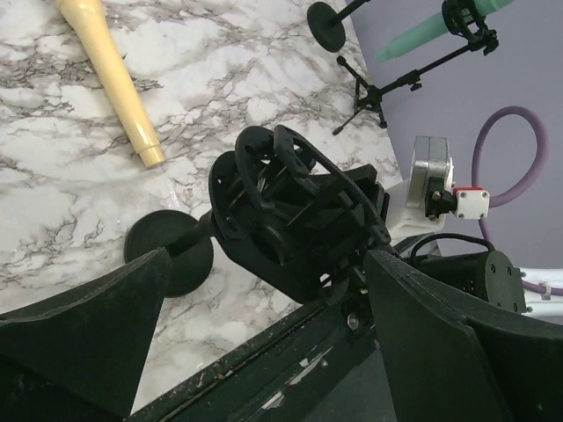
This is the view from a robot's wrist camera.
1. Determine how far the end effector tips are from the cream microphone.
A) 40.5 centimetres
B) 23.9 centimetres
A
